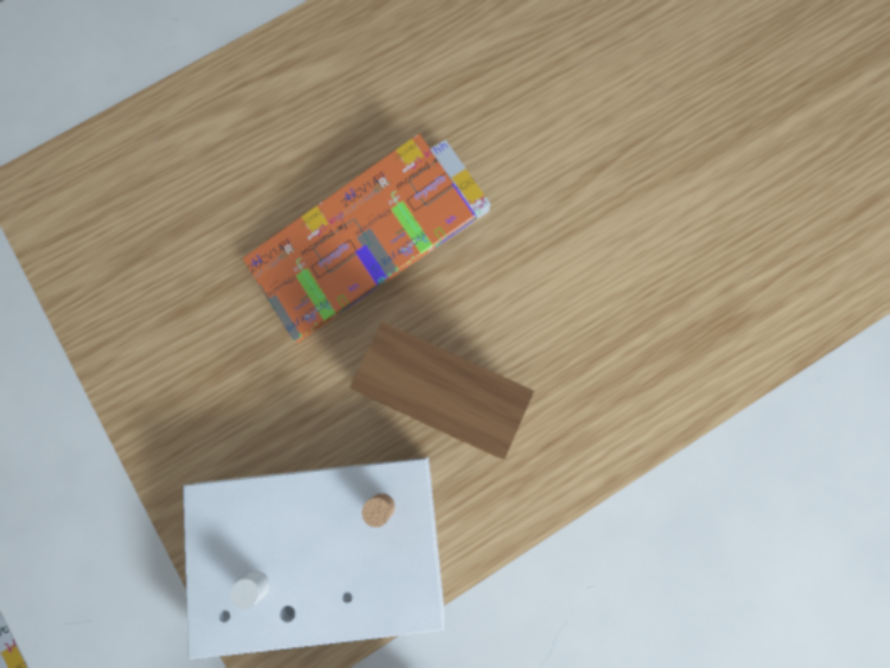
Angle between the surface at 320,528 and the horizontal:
0°
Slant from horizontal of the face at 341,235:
9°
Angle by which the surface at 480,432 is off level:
0°
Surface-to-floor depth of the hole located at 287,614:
0.9 cm
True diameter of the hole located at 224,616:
0.5 cm
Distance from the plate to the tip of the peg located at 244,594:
1.5 cm
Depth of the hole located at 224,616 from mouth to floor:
0.4 cm
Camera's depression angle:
80°
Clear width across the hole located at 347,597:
0.5 cm
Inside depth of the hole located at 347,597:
0.4 cm
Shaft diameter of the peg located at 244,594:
1.1 cm
